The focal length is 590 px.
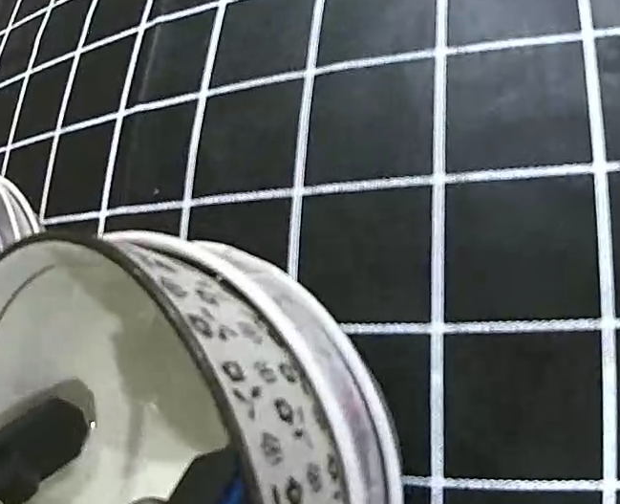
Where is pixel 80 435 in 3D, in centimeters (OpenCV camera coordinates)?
(-6.6, 4.9, 14.9)

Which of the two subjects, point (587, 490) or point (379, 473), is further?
point (587, 490)

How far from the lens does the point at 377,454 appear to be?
0.112 m

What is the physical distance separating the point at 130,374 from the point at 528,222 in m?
0.120

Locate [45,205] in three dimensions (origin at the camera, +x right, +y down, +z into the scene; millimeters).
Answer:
(-137, -22, 276)

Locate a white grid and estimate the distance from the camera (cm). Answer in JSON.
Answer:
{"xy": [566, 71], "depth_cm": 16.7}

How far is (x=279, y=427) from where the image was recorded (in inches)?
3.70

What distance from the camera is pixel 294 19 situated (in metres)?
0.223

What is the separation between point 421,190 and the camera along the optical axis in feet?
0.597

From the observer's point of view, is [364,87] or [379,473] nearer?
[379,473]

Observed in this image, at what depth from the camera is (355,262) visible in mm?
188

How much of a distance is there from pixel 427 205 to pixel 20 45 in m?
0.301

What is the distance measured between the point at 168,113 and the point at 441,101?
0.397 feet

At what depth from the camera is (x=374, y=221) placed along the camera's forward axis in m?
0.188

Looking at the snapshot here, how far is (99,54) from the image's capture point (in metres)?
0.282

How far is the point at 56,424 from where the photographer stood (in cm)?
14.1

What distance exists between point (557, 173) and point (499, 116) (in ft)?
0.090

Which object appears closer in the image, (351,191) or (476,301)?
(476,301)
